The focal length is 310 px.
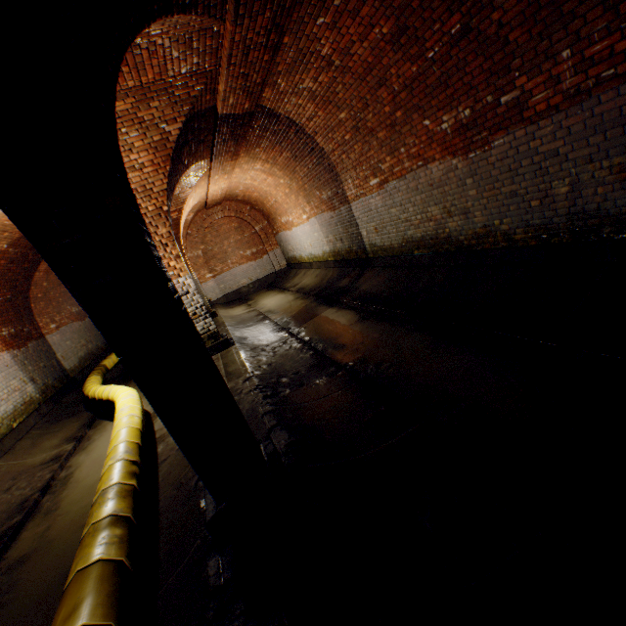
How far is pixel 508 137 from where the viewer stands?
4180 millimetres

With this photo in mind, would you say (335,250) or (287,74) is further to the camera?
(335,250)

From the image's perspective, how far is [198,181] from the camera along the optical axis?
32.0 feet

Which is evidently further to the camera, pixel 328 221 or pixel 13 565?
pixel 328 221

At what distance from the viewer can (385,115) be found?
18.6 feet

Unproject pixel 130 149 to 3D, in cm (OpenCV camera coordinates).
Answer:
(-300, -270, 515)

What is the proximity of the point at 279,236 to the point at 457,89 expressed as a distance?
12250mm

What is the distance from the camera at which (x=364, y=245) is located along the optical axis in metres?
8.91

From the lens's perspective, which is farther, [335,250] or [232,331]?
[335,250]

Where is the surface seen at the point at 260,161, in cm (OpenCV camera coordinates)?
(-166, -480, 994)

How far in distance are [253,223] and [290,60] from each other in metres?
11.6

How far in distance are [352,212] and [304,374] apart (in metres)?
5.35

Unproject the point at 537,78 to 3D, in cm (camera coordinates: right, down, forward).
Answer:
(257, -268, 359)

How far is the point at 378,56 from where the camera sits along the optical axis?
4742 mm

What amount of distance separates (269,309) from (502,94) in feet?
29.2

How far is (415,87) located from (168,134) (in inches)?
160

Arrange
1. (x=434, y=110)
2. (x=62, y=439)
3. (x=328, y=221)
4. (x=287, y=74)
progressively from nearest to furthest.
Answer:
(x=434, y=110)
(x=287, y=74)
(x=62, y=439)
(x=328, y=221)

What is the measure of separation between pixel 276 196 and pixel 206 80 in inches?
312

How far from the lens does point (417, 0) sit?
3.79 meters

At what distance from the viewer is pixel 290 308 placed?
10.2 metres

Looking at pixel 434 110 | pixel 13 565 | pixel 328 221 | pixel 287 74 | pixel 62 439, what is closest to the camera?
pixel 13 565

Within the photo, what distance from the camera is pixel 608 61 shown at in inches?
120

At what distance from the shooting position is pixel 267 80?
5.66m
